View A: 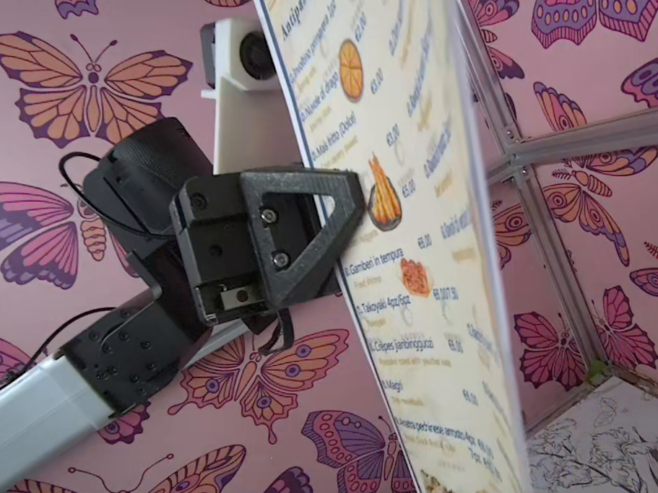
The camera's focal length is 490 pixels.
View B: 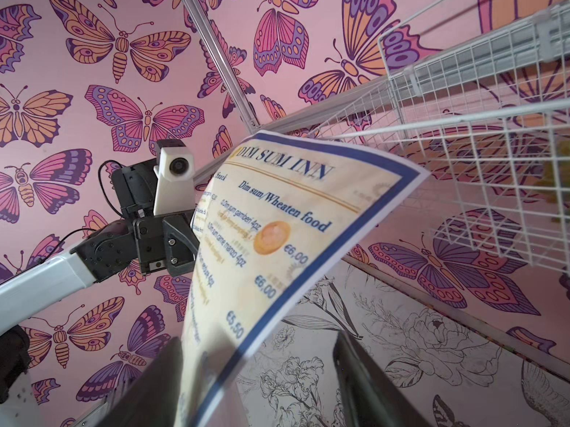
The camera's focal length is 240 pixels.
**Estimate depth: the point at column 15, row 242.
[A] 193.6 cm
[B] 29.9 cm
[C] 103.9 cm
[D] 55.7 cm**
[D]

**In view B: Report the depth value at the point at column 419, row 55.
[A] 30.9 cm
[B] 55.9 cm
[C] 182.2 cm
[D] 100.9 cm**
[A]

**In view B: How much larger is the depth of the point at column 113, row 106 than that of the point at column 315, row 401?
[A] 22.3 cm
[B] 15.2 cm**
[B]

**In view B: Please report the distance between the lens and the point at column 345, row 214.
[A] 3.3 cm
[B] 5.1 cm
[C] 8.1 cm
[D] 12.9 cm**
[C]

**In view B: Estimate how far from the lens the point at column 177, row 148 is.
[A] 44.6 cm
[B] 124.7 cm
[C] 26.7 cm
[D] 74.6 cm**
[C]

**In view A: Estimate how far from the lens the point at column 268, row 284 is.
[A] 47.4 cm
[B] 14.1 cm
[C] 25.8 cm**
[C]

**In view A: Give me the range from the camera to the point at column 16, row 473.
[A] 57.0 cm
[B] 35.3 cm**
[B]

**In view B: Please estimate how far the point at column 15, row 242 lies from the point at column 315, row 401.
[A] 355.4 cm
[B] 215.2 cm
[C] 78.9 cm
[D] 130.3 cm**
[C]

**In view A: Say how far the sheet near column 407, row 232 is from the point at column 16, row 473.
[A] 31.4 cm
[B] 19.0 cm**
[A]

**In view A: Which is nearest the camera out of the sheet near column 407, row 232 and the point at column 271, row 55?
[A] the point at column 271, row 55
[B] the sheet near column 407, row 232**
[B]

